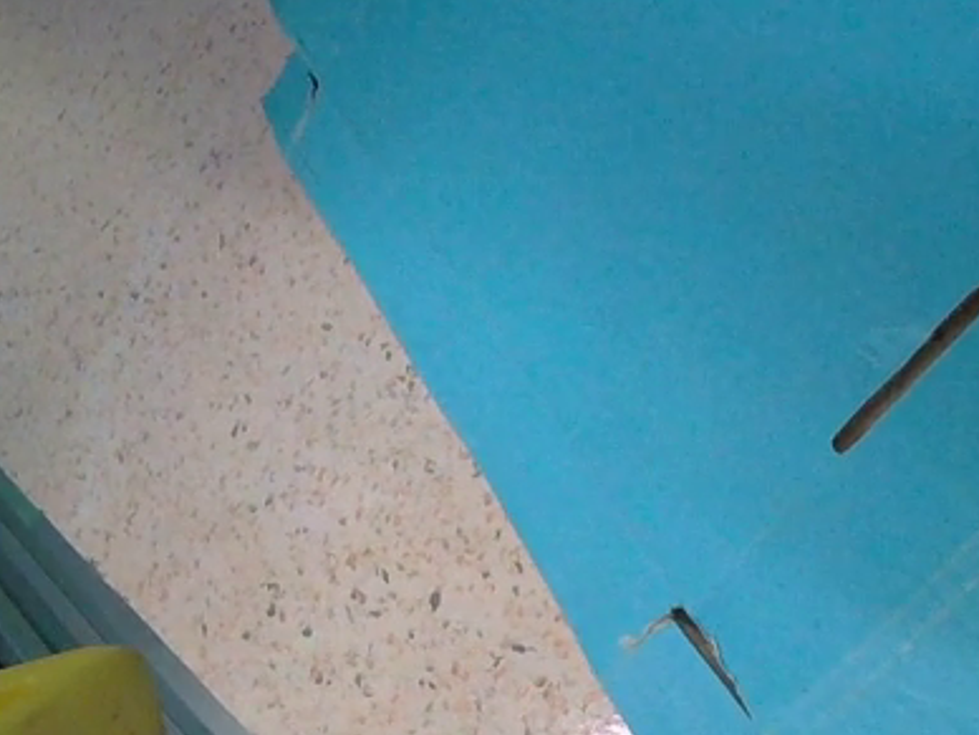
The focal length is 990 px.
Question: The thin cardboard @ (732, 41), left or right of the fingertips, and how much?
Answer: The lateral move that lines the hand up with the thin cardboard @ (732, 41) is 20 millimeters to the right.

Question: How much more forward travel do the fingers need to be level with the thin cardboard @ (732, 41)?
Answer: The fingertips would draw level with the thin cardboard @ (732, 41) after a forward move of 157 millimeters.

